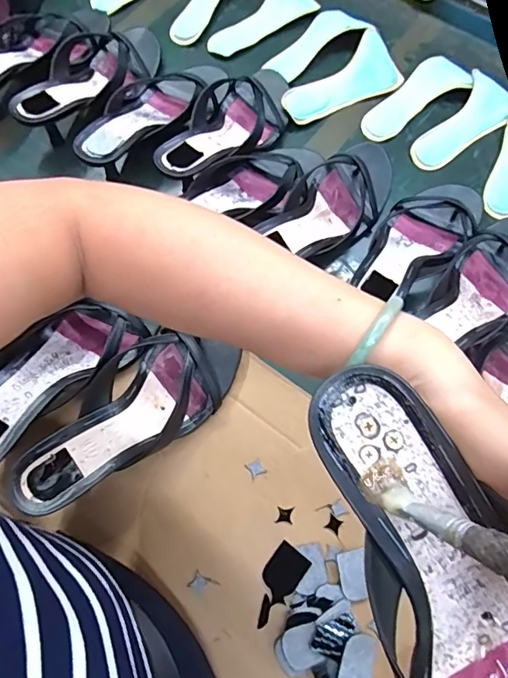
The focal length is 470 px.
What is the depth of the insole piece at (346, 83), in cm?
61.9
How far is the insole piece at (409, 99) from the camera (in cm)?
62.6
